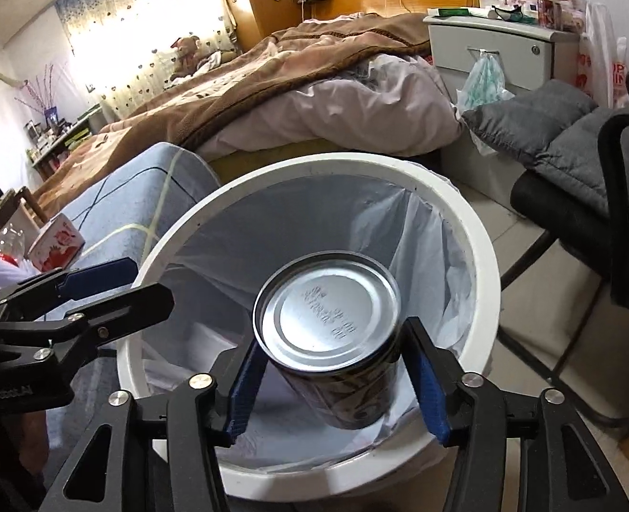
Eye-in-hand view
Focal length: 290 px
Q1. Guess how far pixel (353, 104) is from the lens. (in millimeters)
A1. About 675 mm from the camera.

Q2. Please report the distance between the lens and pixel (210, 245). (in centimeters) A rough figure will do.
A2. Approximately 25 cm.

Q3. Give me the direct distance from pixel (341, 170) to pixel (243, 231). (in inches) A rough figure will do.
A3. Approximately 4 in.

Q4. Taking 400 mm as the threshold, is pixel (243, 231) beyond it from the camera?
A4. no

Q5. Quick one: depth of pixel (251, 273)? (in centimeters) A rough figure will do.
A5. Around 28 cm.

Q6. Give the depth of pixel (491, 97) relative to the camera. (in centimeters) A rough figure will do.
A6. The depth is 54 cm.

